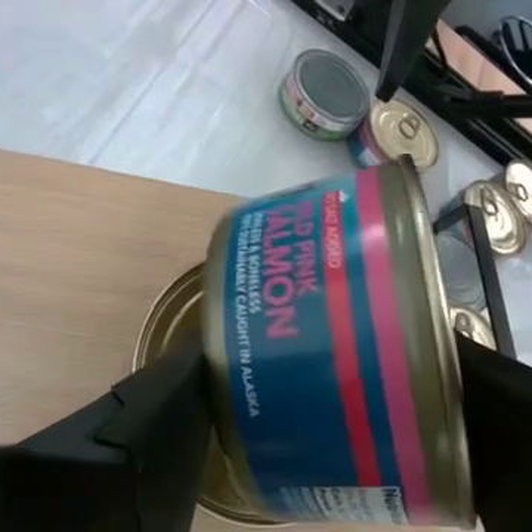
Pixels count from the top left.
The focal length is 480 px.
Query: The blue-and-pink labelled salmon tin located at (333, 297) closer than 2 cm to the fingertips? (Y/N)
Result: N.
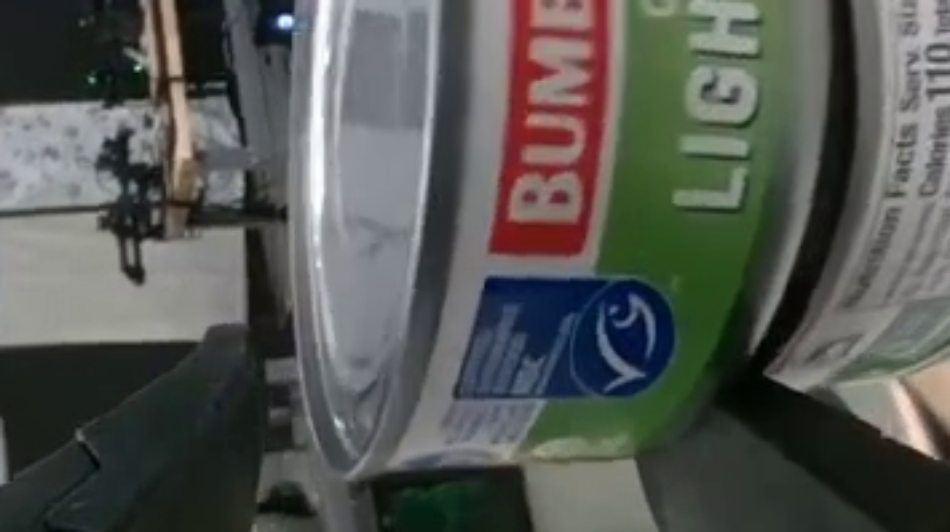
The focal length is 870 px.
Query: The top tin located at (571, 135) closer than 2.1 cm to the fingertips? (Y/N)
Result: N.
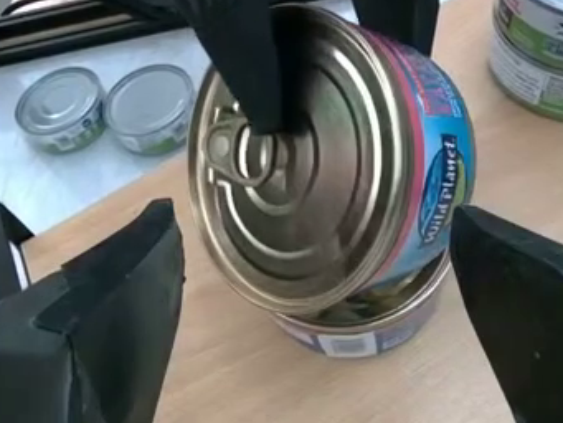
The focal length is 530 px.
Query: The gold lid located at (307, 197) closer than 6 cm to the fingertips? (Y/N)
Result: Y.
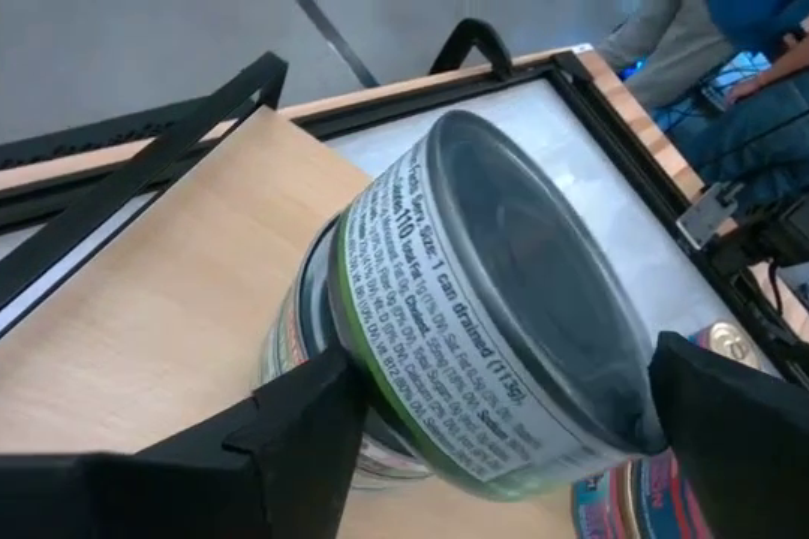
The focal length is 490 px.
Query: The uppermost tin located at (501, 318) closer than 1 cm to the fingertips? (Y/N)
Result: N.
